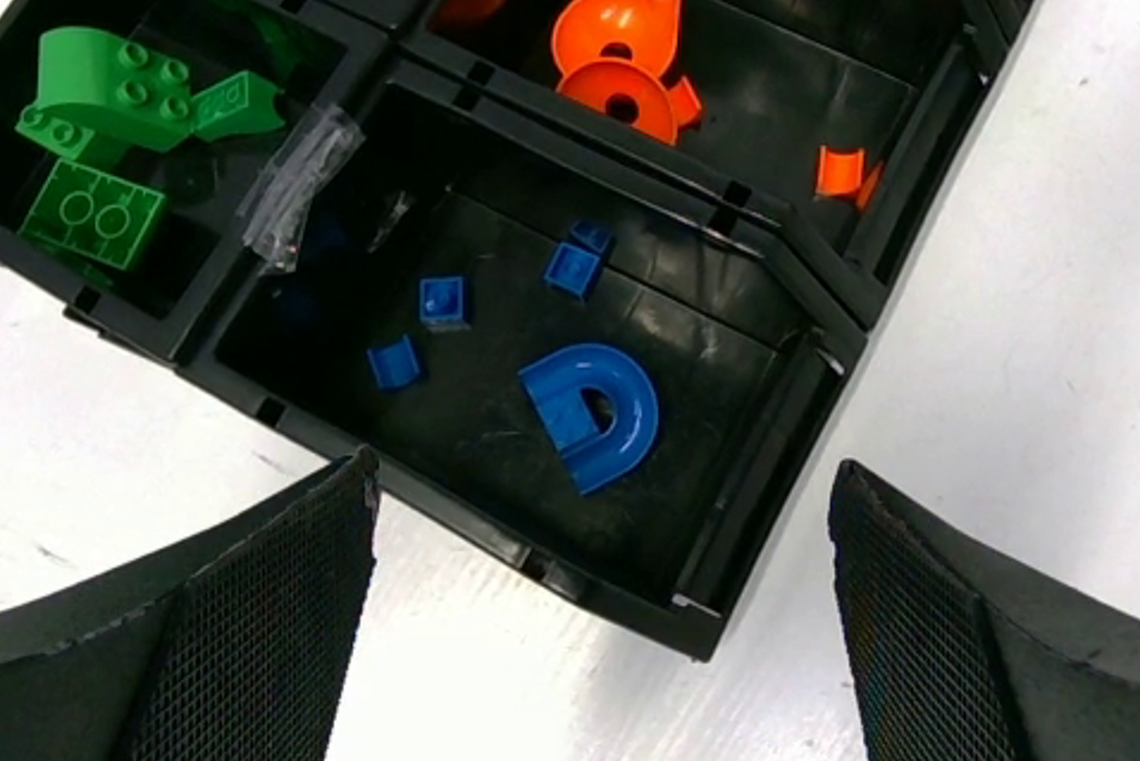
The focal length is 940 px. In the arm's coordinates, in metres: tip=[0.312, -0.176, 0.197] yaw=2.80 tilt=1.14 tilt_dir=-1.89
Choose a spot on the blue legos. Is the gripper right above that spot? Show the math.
Blue legos: at (587, 418)
Going straight down, the gripper lands at: (656, 548)
Error right in the picture ≈ -0.022 m
Error up in the picture ≈ 0.042 m
Picture right, in the arm's axes = (cos(yaw), sin(yaw)) = (cos(2.80), sin(2.80)) = (-0.942, 0.335)
Picture up, in the arm's axes = (-sin(yaw), cos(yaw)) = (-0.335, -0.942)
Move = error right × picture right + error up × picture up = -0.022 × (-0.942, 0.335) + 0.042 × (-0.335, -0.942) = (0.007, -0.047) m
New position = tip + move = (0.312, -0.176) + (0.007, -0.047) = (0.319, -0.223) m
Distance to move = √(0.007² + (-0.047)²) = 0.048 m
Lined up (within 0.02 m)? 0.048 ≥ 0.02, so no
